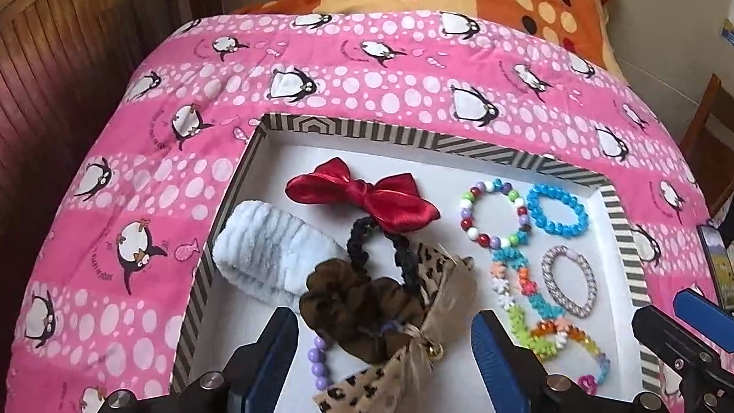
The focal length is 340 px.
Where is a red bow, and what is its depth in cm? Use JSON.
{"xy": [394, 202], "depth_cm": 23.8}
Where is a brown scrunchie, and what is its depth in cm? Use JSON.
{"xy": [346, 306], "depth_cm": 17.8}
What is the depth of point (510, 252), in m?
0.250
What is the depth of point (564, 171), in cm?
28.3
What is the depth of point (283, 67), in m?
0.331
